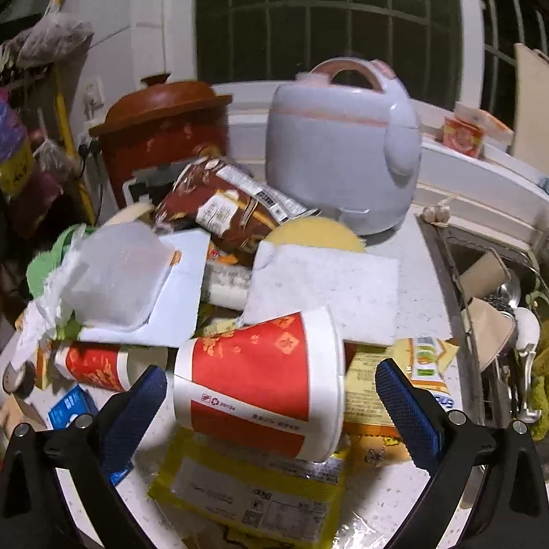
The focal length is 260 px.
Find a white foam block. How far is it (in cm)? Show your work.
Position in the image: (293, 279)
Opposite edges: (250, 282), (397, 303)
Size in pixels = √((397 - 250)² + (303 - 282)²) = 148 px
True size ≈ 9.7 cm
Distance = focal length · true size / size in pixels = 260 · 9.7 / 148 = 17.0 cm
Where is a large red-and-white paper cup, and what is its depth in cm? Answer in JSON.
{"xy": [264, 386], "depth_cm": 11.6}
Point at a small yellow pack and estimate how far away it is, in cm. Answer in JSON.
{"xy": [262, 494], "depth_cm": 12.0}
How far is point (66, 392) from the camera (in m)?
0.177
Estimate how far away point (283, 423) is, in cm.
11.4
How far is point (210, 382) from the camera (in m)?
0.114
